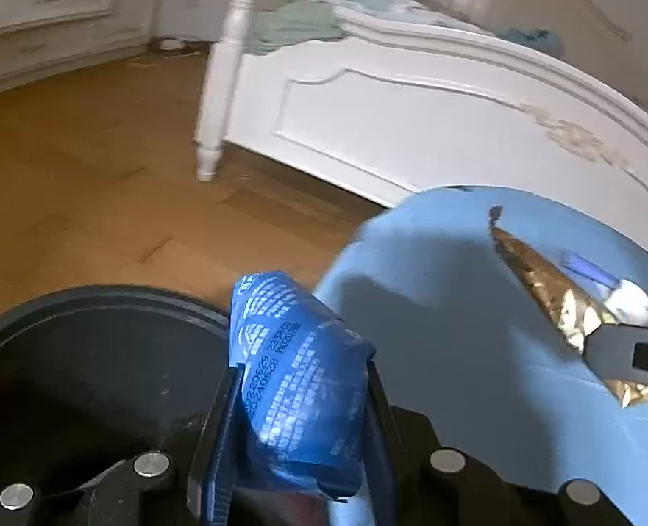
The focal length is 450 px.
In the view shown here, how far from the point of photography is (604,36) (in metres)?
2.172

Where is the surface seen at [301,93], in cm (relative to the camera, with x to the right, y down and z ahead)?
(-5.5, -44.7, 114.1)

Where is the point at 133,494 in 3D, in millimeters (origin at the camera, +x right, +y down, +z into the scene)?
(-34, 41, 68)

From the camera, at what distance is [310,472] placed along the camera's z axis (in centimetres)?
9.9

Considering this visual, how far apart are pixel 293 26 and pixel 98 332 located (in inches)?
39.01

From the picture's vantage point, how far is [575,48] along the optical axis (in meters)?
2.281

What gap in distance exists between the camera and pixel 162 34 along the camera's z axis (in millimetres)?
2341

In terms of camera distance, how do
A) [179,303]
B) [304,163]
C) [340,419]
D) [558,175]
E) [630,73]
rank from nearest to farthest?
[340,419] → [179,303] → [558,175] → [304,163] → [630,73]

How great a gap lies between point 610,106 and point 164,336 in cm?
102.0

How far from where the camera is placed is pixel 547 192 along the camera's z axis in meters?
1.046

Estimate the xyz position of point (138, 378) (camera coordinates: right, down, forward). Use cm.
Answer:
(-15.3, 9.6, 34.6)

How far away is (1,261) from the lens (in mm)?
874

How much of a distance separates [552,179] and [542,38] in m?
1.789

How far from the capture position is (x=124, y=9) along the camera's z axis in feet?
6.386

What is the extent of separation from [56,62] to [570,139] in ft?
6.963

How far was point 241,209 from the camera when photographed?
50.41 inches

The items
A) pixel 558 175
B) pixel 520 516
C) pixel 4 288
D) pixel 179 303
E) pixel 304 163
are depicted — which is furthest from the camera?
pixel 304 163

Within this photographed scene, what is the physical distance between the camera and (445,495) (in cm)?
7.5

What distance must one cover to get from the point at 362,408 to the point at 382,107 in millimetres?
1077

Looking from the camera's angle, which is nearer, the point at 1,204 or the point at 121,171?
the point at 1,204

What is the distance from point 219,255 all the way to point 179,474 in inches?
41.35

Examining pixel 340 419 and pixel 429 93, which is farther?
pixel 429 93

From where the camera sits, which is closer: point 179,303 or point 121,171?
point 179,303
